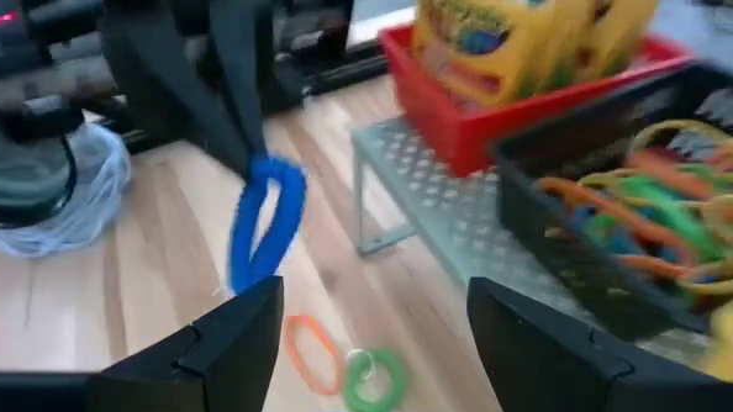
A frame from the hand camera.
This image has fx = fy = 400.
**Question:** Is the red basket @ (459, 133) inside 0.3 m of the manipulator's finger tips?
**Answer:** Yes.

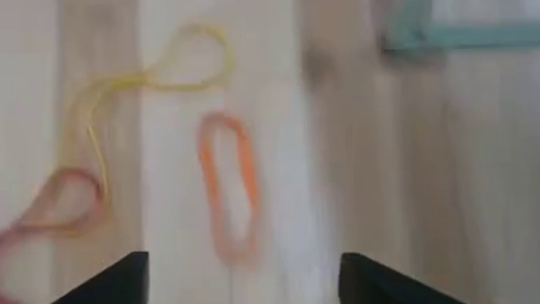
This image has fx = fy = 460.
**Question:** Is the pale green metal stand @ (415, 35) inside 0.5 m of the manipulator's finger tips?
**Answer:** Yes.

